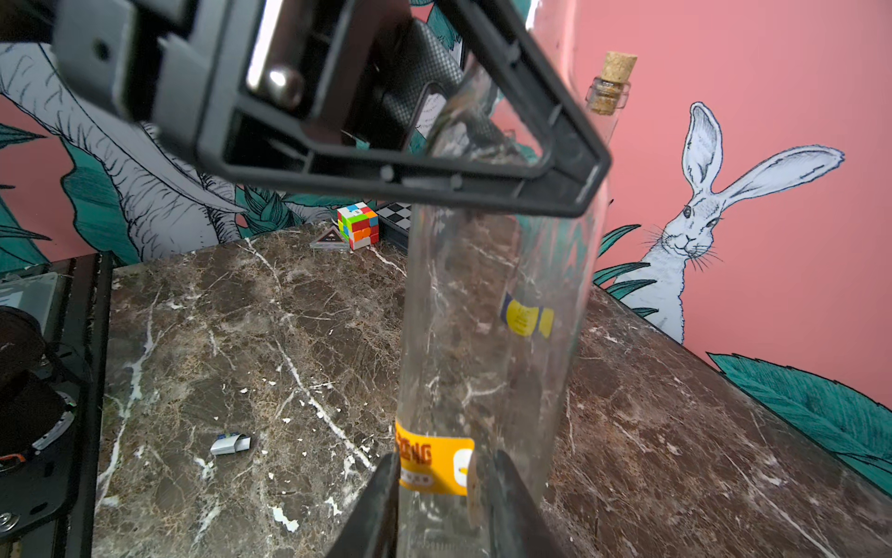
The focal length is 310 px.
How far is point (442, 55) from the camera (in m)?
0.111
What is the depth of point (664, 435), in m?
0.384
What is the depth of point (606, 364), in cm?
45.3
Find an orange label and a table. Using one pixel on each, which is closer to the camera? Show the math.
Orange label: at (434, 461), depth ≈ 9.7 cm
Table: at (241, 314), depth ≈ 45.4 cm
Compare the depths: 9.7 < 45.4
Closer: orange label
